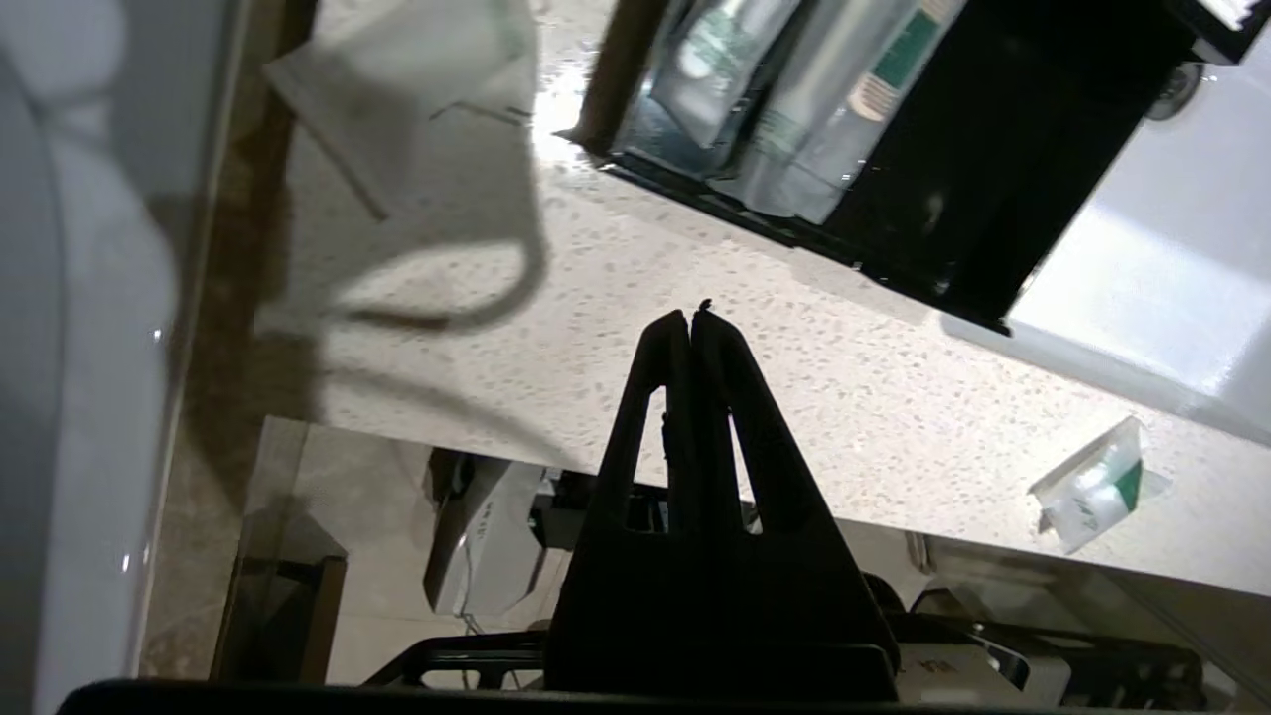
**gripper aperture needed for the packet in cm? Answer in JSON.**
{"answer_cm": 5.1}

**Tell me the distance from the viewpoint to the packet. I need it in cm. Answer in JSON.**
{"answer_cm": 41.6}

